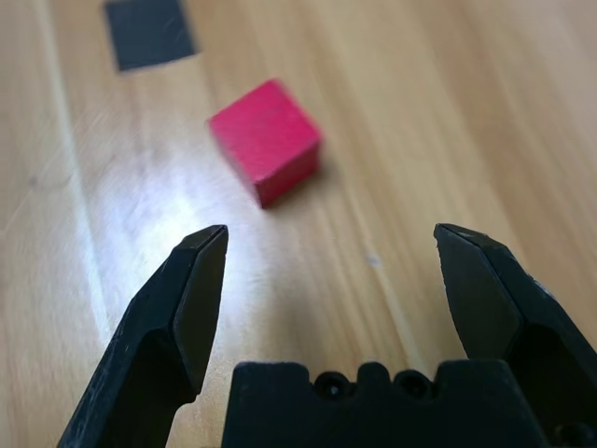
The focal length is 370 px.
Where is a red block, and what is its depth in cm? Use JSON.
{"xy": [266, 137], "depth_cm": 16.2}
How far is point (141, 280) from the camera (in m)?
0.179
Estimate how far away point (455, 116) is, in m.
0.206
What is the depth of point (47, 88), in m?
0.204
